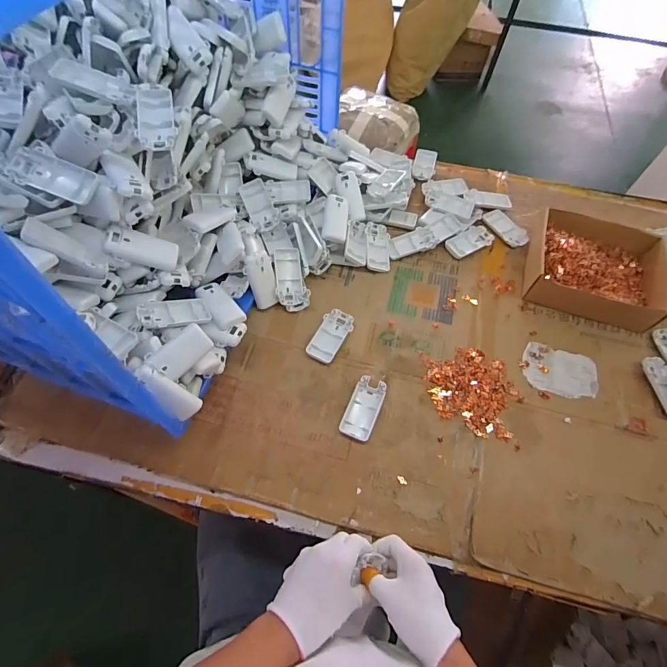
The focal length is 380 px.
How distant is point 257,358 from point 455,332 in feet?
1.074

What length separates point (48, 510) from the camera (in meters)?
0.966

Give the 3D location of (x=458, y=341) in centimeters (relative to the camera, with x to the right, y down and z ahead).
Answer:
(20.4, 1.3, 62.7)

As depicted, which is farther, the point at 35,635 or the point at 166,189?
the point at 35,635

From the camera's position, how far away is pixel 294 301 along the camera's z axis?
64.9 centimetres

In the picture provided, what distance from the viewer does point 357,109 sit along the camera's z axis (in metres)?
1.224

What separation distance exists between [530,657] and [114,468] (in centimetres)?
74.4

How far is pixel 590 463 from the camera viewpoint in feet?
1.758

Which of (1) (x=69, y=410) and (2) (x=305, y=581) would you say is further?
(1) (x=69, y=410)

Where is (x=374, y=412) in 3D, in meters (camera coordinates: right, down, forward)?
(0.061, 0.117, 0.571)

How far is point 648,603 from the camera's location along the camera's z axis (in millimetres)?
467

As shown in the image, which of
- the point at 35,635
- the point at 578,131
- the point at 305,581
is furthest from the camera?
the point at 578,131

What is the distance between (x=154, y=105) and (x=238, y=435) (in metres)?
0.467

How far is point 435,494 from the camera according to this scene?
1.725 ft

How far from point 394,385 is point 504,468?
19.0 centimetres

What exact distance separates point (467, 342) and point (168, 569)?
3.035ft

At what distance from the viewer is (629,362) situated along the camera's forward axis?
61.7cm

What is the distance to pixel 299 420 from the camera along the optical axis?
1.878ft

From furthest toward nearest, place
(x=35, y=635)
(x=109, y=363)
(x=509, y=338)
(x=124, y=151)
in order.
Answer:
(x=35, y=635) → (x=509, y=338) → (x=124, y=151) → (x=109, y=363)

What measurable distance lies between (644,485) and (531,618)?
33.3 centimetres

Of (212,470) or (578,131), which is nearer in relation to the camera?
(212,470)

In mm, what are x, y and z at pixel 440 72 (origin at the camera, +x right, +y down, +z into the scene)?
(546, -1325, 1951)

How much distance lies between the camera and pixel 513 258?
71.4 cm
